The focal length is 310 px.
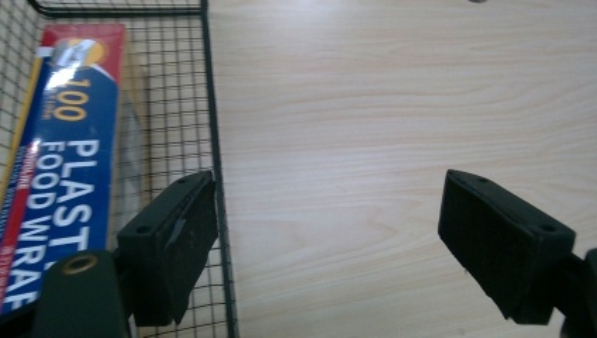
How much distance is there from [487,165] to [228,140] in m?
0.251

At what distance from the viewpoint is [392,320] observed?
0.245 meters

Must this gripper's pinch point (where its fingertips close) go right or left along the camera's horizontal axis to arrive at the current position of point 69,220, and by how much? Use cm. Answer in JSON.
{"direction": "left", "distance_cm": 11.8}

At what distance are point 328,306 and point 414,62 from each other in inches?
10.08

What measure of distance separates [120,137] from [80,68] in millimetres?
47

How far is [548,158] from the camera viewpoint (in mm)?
313

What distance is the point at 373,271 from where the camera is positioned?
0.254 metres

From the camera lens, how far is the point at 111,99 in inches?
6.79

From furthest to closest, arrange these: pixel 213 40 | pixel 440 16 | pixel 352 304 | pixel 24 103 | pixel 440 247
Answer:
pixel 440 16
pixel 213 40
pixel 440 247
pixel 352 304
pixel 24 103

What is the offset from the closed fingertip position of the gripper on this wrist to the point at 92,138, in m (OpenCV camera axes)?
(-0.119, -0.024, 0.048)

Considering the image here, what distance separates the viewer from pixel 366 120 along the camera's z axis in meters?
0.294

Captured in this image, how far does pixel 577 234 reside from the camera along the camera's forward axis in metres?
0.291

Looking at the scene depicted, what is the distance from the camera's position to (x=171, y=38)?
286mm

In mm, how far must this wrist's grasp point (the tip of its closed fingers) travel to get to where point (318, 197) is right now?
153

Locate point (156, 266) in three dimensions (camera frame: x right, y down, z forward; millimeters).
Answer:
(-30, 21, 64)

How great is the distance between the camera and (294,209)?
0.848ft

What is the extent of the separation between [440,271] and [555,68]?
286 millimetres

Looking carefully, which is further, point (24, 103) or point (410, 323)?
point (410, 323)

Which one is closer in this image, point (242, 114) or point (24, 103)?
point (24, 103)

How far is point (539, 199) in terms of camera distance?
29.7 centimetres

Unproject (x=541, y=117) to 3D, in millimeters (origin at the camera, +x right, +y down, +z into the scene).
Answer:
(263, -56, 328)

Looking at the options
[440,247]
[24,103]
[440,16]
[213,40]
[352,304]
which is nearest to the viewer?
[24,103]

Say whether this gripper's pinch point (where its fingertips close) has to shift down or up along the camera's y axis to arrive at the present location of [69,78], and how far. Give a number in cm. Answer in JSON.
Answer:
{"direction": "up", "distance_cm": 5.9}

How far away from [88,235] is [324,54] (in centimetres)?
25.5

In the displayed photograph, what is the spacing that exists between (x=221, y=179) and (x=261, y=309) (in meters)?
0.106

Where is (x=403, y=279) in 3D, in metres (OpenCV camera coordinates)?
(0.088, 0.093, 0.256)
